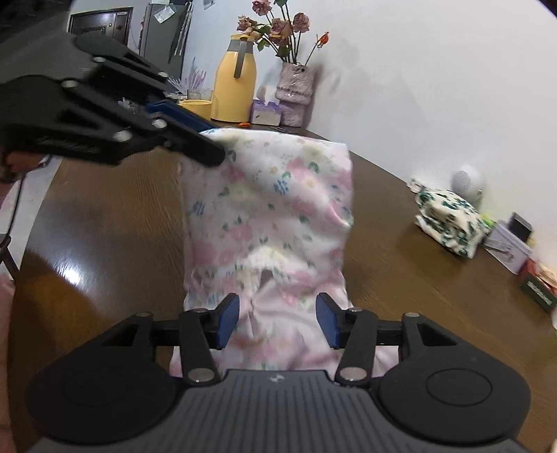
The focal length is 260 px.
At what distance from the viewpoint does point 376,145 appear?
70.2cm

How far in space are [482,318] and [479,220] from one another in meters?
0.198

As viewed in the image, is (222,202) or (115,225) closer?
(222,202)

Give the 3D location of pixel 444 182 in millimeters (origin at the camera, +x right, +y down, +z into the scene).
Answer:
(415, -133, 547)

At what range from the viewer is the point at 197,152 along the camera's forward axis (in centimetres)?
15.0

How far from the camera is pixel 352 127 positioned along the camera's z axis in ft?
2.513

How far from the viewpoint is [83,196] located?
0.318m

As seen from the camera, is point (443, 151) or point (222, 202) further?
point (443, 151)

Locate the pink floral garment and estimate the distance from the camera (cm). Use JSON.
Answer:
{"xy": [268, 223], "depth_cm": 17.8}

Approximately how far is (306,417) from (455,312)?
0.308 m

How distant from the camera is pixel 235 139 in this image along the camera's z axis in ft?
0.522

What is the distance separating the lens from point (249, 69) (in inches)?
28.24

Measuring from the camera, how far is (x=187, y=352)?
0.216ft

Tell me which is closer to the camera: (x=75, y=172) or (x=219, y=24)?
(x=75, y=172)

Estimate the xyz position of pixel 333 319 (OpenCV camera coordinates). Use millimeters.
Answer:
(22, 32, 96)

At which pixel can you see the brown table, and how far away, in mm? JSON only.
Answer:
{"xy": [104, 216], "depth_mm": 289}

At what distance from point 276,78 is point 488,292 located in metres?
1.125

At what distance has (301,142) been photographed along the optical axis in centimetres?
17.0

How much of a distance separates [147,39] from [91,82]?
318.8cm
